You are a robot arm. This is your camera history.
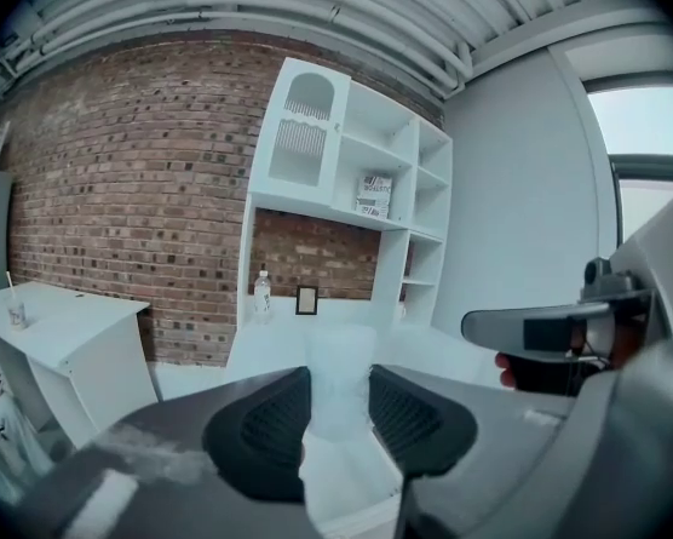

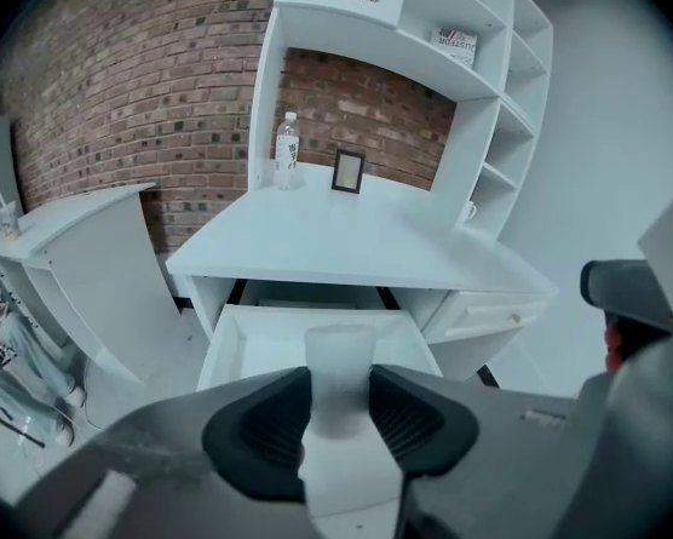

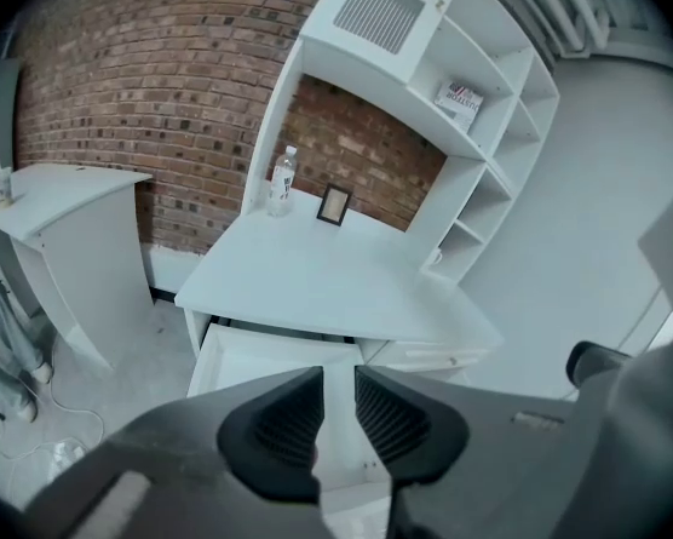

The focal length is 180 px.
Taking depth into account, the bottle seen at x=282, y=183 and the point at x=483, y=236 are 34.4 inches apart.
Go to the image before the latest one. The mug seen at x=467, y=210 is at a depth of 24.2 inches.
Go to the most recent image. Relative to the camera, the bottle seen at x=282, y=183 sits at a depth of 19.9 inches.
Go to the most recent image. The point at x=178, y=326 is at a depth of 31.4 inches.
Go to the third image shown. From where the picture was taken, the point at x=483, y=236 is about 28.1 inches away.
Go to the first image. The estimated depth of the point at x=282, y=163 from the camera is 22.2 inches.
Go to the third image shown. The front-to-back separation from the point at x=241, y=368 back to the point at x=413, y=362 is 3.9 inches.
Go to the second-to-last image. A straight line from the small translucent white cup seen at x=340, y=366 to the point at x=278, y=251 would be 6.2 inches long.
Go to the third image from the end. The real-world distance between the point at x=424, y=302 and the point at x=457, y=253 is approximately 18.6 inches.
